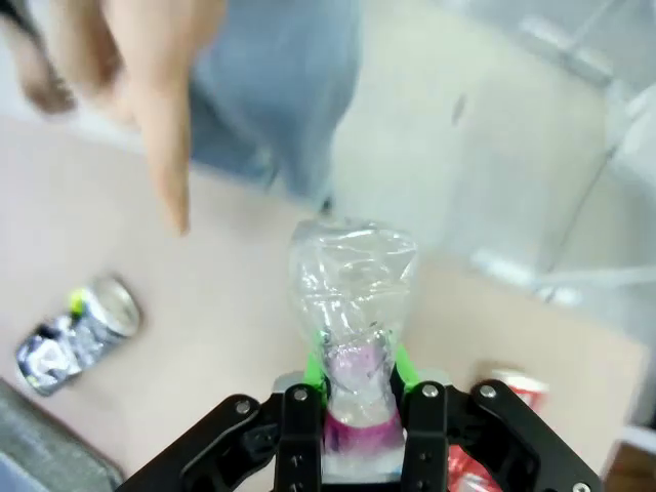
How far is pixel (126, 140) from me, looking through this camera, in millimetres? 283
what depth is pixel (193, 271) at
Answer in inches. 10.7
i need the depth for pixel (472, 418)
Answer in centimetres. 10.0
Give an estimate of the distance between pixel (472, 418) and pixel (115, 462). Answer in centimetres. 30.3
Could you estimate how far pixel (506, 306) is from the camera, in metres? 0.276
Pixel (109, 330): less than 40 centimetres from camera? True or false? true
